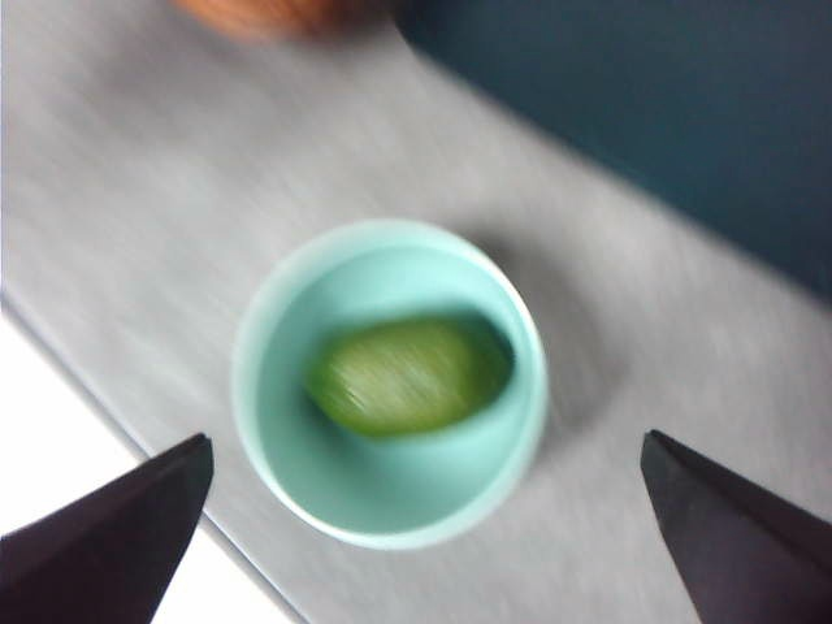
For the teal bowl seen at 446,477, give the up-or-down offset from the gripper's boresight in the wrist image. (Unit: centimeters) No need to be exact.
Approximately 8 centimeters down.
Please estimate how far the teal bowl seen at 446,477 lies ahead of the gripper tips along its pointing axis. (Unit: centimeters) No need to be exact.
10 centimeters or so.
